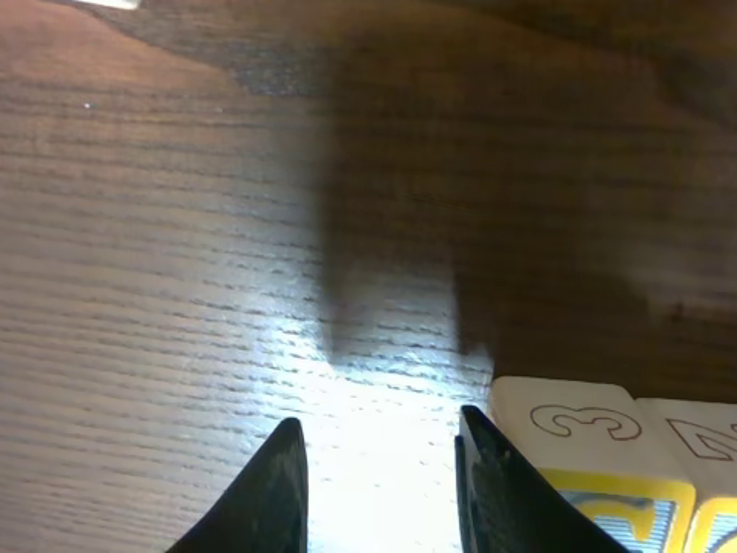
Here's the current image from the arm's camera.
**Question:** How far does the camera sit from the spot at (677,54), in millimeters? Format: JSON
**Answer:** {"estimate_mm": 88}

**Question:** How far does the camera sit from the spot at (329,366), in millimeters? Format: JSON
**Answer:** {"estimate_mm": 115}

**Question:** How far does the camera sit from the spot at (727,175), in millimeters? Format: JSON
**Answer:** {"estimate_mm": 94}

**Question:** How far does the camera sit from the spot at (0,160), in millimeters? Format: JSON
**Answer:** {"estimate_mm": 109}

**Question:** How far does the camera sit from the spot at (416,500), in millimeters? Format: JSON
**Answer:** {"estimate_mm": 124}

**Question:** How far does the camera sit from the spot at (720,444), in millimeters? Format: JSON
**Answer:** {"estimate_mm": 94}

